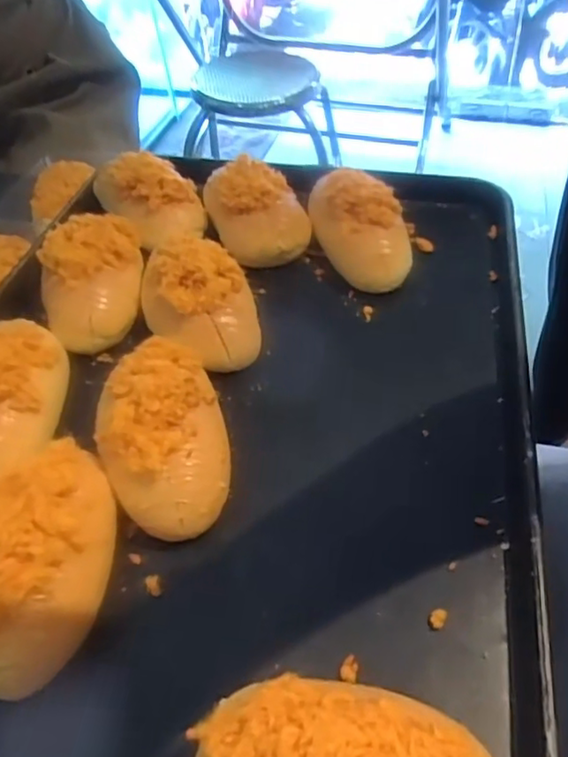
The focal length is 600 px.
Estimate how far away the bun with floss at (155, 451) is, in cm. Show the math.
Opposite edges: (142, 341), (197, 537)
Physical size ≈ 12.4 cm
Size in the image = sqrt((197 - 142)^2 + (537 - 341)^2) = 204 px
Distance from the camera = focal length * physical size / size in the image = 600 * 12.4 / 204 = 36.5 cm
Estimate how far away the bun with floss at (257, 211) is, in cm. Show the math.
Opposite edges: (225, 162), (285, 264)
Physical size ≈ 10.6 cm
Size in the image = sqrt((285 - 225)^2 + (264 - 162)^2) = 118 px
Distance from the camera = focal length * physical size / size in the image = 600 * 10.6 / 118 = 53.9 cm
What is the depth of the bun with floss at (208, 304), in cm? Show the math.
Opposite edges: (207, 238), (207, 371)
Physical size ≈ 9.8 cm
Size in the image = 371 - 238 = 133 px
Distance from the camera = focal length * physical size / size in the image = 600 * 9.8 / 133 = 44.2 cm
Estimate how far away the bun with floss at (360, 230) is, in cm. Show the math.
Opposite edges: (360, 170), (360, 291)
Physical size ≈ 10.3 cm
Size in the image = 291 - 170 = 121 px
Distance from the camera = focal length * physical size / size in the image = 600 * 10.3 / 121 = 51.1 cm
